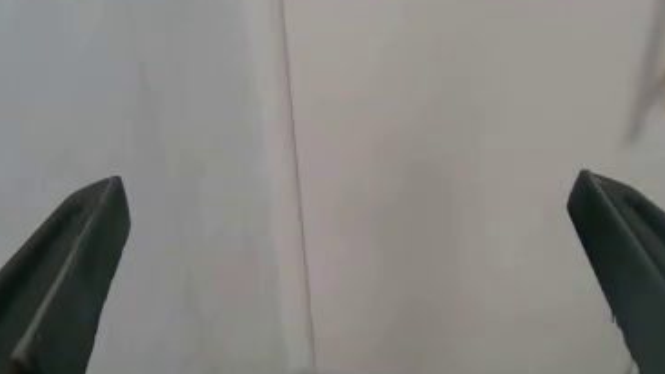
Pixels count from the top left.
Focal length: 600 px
**Depth to point 658,160, please. Answer in inches. Answer in JSON.**
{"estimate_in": 21.5}

**Hey, which is nearer the camera, point 140,39 or point 306,327? Answer in JSON.**
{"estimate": "point 140,39"}

**camera to point 238,146 distance pls
Answer in inches. Answer in JSON.**
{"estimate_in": 22.4}

